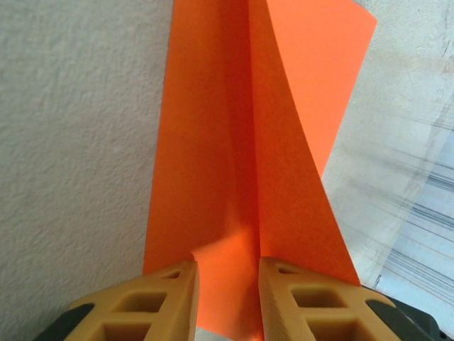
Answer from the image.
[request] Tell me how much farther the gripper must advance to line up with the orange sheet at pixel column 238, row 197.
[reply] Roughly 0.9 cm.
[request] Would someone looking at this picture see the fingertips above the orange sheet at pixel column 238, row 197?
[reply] No.
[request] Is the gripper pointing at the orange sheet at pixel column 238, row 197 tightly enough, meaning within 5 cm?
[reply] Yes.
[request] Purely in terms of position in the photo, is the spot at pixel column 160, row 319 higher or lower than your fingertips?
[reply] Lower.
